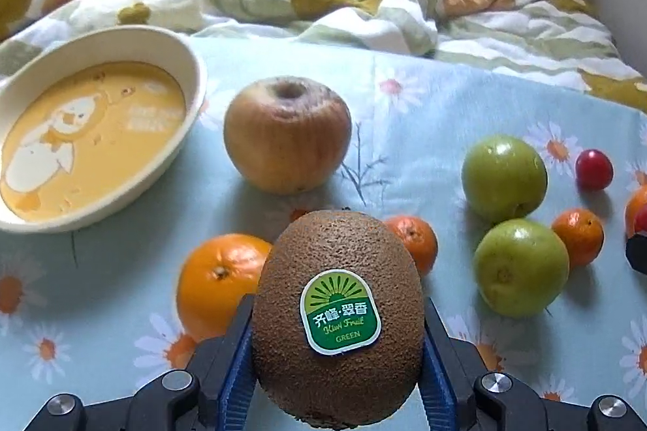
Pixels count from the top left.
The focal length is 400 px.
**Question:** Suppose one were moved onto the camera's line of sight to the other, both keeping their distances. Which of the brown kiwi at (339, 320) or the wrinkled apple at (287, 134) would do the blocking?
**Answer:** the brown kiwi

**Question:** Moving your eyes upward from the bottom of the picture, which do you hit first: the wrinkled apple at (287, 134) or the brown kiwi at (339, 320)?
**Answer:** the brown kiwi

